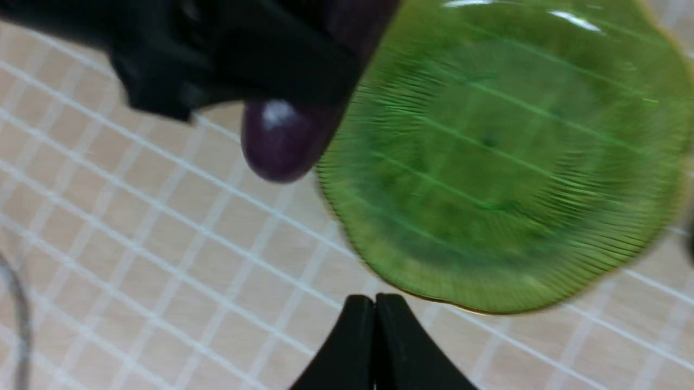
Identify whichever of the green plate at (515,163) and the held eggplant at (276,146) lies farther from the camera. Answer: the green plate
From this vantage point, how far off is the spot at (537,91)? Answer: 14.3 inches
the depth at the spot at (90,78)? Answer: 18.0 inches
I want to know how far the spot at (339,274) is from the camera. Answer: 14.8 inches
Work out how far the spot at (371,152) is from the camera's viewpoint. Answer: 15.0 inches
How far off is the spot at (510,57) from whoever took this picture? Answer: 14.5 inches
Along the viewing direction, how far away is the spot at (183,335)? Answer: 15.7 inches
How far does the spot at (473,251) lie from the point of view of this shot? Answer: 14.1 inches
